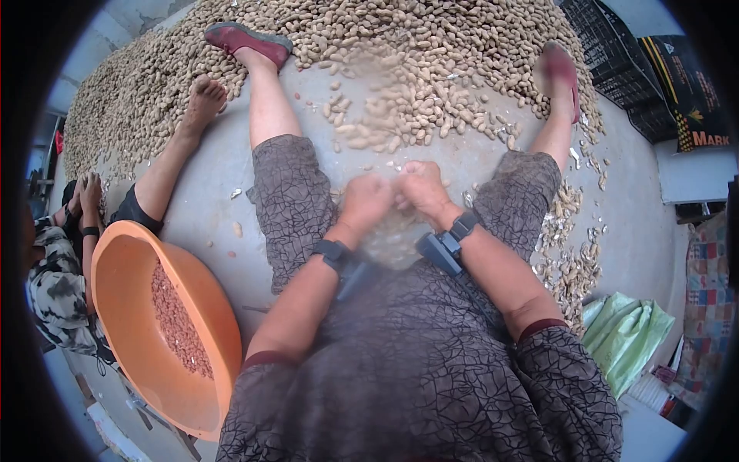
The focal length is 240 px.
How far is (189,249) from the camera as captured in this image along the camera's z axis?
0.44 m

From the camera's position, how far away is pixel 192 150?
436 mm

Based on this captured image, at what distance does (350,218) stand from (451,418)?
0.910 ft

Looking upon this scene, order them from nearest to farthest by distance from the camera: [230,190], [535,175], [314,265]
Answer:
1. [314,265]
2. [535,175]
3. [230,190]

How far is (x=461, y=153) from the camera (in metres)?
0.47

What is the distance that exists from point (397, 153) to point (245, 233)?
36.2 cm

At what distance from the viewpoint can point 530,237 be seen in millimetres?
346

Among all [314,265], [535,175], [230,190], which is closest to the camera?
[314,265]

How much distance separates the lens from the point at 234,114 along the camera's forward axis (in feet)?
1.46

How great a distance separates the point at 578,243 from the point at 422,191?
0.52 meters

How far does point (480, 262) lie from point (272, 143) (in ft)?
1.26

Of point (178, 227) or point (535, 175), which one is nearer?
point (535, 175)

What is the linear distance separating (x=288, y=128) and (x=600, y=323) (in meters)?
0.86

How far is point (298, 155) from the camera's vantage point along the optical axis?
0.36 meters

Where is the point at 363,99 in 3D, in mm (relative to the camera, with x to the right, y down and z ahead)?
(-46, -291, 451)

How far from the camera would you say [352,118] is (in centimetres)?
45.1

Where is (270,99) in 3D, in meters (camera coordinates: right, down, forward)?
(-0.227, -0.269, 0.376)

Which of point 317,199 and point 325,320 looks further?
point 317,199

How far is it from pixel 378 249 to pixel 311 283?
18.7cm

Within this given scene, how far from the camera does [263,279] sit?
45.6 centimetres

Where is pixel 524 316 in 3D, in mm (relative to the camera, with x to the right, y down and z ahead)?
(184, 108, 259)

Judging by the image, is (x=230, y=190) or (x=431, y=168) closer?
(x=431, y=168)

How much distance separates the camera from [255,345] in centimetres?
24.0
